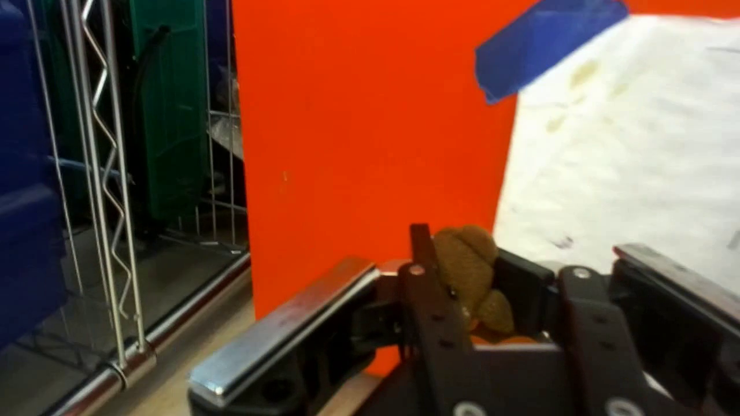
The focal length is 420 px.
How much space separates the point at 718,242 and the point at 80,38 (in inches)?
13.20

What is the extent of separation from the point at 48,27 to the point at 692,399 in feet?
1.706

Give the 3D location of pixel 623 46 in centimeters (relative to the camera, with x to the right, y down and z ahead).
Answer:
(10.2, -6.6, 17.1)

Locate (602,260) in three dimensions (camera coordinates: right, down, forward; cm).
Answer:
(11.1, 2.4, 20.3)

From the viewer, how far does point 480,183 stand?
209 millimetres

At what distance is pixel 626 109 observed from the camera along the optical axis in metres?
0.178

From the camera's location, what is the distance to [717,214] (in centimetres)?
18.1

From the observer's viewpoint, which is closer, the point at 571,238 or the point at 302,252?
the point at 571,238

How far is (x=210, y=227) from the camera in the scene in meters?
0.597

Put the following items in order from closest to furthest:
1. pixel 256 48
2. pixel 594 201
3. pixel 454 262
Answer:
1. pixel 454 262
2. pixel 594 201
3. pixel 256 48

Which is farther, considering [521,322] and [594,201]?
[594,201]

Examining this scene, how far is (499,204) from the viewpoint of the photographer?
0.686 ft

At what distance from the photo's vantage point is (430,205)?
0.727 ft

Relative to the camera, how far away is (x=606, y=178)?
0.189 meters

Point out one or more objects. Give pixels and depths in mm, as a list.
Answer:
- brown doll [465,263]: 142 mm
- paper sheet [624,145]: 183 mm
- tabletop [181,351]: 394 mm

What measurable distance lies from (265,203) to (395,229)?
0.080 m

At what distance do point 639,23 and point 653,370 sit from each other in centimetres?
13.3

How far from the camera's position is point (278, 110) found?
0.746 feet
